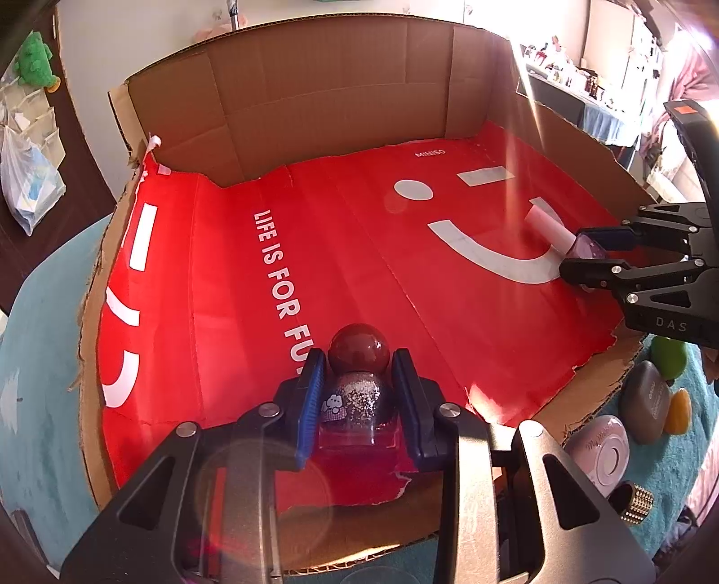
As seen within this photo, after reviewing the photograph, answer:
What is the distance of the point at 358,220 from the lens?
0.613ft

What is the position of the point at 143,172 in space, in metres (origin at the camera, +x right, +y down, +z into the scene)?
(-0.146, -0.079, 0.136)

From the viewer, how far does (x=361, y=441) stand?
0.087 m

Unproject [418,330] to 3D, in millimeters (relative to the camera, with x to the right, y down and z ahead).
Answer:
(31, 22, 137)

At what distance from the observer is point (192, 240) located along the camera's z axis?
15.3 cm

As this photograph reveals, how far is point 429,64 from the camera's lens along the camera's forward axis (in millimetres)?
190

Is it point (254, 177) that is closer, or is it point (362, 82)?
point (362, 82)

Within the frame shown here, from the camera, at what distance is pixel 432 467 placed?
0.065 meters

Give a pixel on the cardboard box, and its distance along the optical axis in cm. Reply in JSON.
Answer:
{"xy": [315, 90], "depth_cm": 18.4}

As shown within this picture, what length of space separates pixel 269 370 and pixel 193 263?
8.0cm

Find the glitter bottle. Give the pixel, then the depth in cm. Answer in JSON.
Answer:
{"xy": [355, 400], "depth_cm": 9.3}

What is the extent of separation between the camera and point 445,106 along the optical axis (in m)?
0.233

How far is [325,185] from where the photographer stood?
21.3cm

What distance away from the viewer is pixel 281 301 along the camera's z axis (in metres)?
0.150

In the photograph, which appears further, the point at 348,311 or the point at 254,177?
the point at 254,177

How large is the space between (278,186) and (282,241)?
0.067 meters

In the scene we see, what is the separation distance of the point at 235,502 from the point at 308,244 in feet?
0.498

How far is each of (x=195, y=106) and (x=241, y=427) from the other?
0.716ft

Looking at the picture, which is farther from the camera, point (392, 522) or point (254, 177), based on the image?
point (254, 177)
